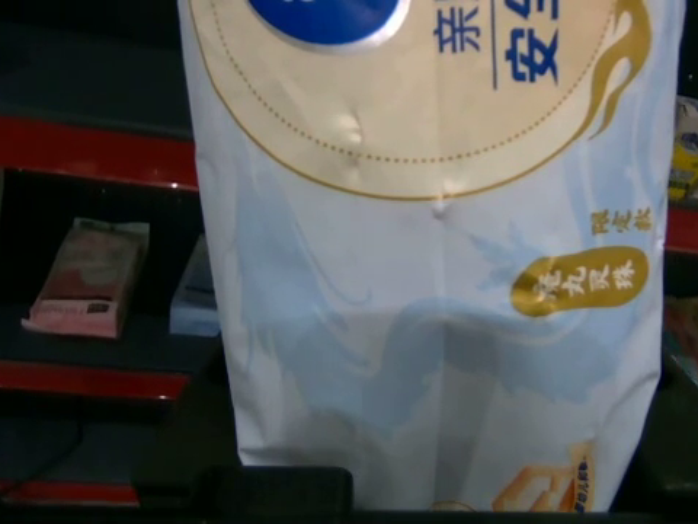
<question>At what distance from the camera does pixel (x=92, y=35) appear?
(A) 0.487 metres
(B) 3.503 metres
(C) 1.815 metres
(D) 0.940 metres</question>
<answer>(A)</answer>
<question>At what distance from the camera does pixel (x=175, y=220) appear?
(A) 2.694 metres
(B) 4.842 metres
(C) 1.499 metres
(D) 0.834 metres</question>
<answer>(D)</answer>
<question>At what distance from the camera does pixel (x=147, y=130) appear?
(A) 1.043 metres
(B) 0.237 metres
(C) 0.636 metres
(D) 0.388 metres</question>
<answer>(D)</answer>
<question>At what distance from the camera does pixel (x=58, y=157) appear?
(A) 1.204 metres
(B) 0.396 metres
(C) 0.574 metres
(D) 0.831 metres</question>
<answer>(B)</answer>
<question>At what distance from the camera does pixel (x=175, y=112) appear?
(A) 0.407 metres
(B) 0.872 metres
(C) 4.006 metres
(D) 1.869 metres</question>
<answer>(A)</answer>
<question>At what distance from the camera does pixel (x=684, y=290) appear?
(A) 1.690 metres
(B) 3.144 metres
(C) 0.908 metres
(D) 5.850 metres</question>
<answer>(C)</answer>
